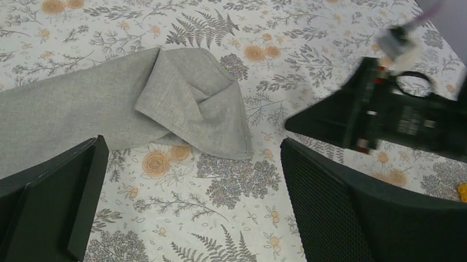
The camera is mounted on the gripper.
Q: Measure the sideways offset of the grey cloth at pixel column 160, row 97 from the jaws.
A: left by 1.9 in
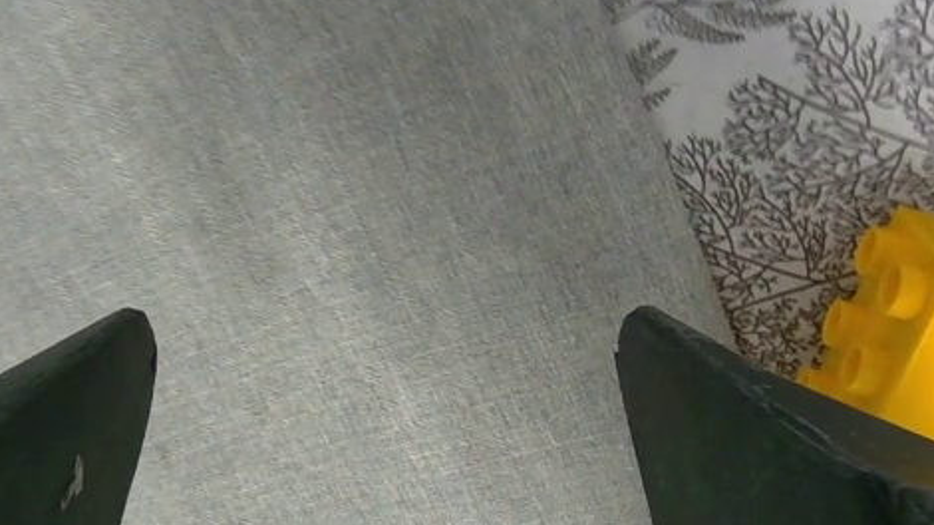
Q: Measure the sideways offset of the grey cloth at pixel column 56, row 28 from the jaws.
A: left by 2.9 in
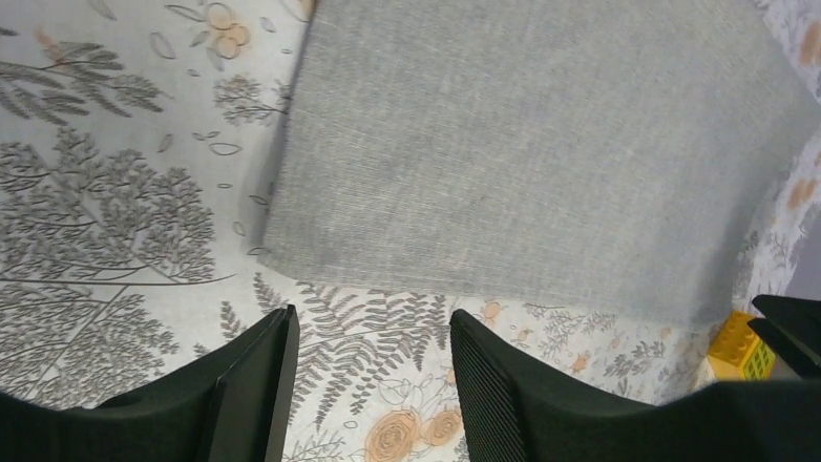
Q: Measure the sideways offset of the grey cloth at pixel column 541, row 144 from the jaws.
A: right by 3.8 in
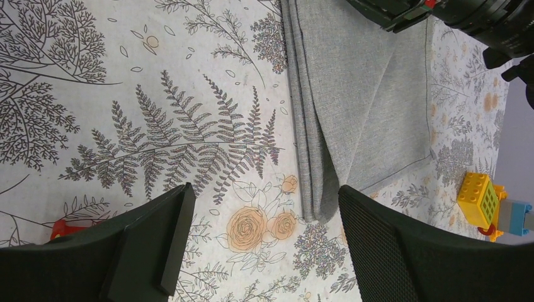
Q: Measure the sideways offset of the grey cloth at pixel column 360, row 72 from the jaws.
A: right by 3.9 in
